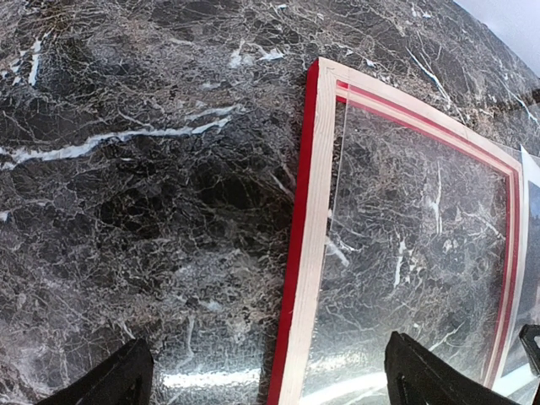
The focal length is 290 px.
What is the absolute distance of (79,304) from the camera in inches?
5.72

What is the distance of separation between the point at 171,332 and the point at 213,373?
4.0 cm

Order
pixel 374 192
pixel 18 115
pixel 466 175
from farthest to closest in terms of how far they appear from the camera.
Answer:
pixel 466 175 > pixel 374 192 > pixel 18 115

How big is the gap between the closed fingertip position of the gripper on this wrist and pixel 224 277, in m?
0.09

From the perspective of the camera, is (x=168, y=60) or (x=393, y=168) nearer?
(x=168, y=60)

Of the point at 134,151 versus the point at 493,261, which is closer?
the point at 134,151

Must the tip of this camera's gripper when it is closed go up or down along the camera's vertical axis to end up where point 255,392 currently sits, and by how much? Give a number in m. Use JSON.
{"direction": "down", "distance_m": 0.078}

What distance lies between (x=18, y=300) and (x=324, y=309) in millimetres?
209

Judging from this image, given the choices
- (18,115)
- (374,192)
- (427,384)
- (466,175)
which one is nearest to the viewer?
(427,384)

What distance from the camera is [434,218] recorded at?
0.24 meters

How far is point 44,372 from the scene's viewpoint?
13.1 cm

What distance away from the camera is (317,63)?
18.6cm

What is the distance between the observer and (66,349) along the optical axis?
5.45 inches

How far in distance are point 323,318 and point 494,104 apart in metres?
0.38

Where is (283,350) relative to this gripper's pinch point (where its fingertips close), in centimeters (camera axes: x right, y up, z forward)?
(1.1, -4.2, 8.0)

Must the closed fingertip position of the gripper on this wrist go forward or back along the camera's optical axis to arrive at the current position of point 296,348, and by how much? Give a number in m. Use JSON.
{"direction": "forward", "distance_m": 0.079}

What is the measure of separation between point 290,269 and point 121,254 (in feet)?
0.35

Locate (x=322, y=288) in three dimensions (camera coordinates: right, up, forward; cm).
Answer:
(4.2, -6.0, 19.5)

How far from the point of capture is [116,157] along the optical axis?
16.0cm

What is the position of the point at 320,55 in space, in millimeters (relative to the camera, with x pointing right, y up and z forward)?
(47, 120, 211)

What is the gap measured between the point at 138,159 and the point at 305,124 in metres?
0.11

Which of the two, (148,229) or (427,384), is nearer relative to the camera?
(427,384)

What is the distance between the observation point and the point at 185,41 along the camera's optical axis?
0.584 feet

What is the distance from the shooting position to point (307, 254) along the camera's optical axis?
0.18 meters

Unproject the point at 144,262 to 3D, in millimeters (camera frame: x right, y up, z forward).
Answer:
(-70, -35, 161)

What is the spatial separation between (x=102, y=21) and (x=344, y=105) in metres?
0.20

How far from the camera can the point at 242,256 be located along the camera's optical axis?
179 mm
